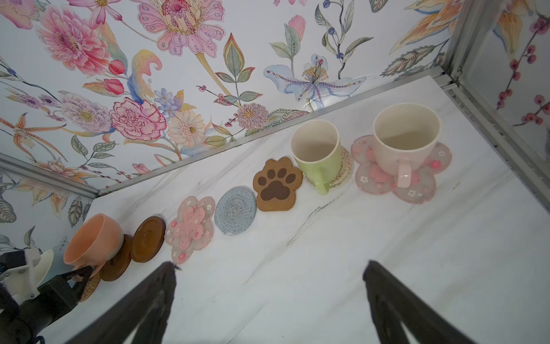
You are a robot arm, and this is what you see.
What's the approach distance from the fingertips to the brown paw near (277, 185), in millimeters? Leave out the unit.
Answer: 299
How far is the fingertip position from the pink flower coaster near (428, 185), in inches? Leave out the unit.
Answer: 13.6
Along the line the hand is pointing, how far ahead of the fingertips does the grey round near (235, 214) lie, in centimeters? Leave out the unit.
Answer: 27.9
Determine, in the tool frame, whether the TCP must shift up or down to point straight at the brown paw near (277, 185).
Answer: down
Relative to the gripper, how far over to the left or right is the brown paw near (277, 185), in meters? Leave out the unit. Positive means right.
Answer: 0.025
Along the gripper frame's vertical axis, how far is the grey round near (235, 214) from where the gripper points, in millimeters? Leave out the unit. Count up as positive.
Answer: -208
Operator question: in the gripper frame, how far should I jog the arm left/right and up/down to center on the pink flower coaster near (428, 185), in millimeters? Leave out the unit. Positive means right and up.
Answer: [267, -85]
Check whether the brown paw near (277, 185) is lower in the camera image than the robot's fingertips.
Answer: no
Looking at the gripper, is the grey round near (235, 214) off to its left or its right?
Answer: left
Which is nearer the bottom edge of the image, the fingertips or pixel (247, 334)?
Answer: pixel (247, 334)
